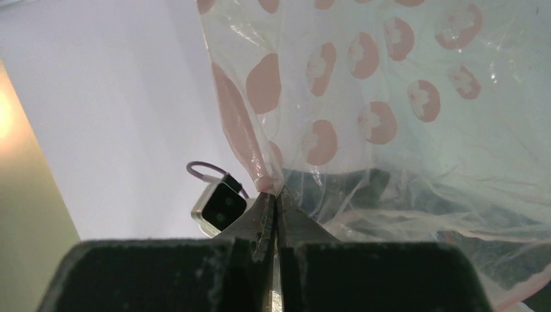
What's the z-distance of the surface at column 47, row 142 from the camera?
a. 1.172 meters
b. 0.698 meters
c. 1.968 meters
b.

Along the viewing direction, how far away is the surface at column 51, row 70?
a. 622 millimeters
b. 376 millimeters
a.

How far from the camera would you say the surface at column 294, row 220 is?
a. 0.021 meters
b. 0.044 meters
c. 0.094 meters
c.

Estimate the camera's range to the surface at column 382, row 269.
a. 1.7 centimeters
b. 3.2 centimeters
b.

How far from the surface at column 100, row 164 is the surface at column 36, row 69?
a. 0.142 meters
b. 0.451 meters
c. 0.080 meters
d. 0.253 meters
d.

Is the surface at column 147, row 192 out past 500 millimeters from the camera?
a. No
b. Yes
b.

